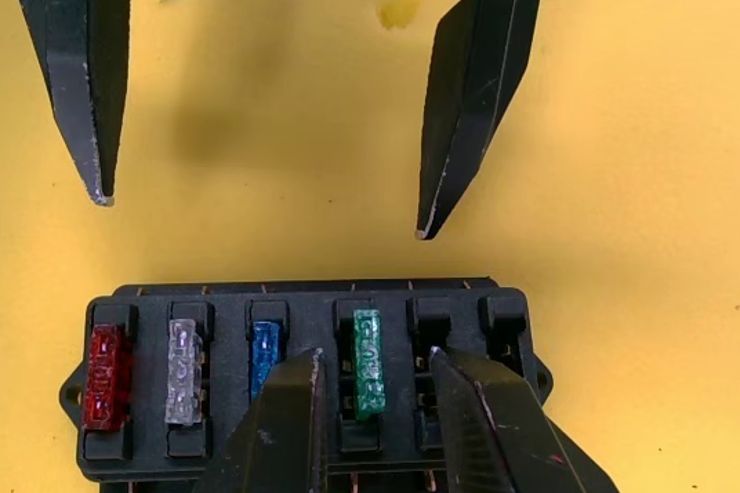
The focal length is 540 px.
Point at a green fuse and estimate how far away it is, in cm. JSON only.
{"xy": [369, 361], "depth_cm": 10.4}
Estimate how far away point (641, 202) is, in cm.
14.9
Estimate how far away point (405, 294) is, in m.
0.114
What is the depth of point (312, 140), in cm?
14.8
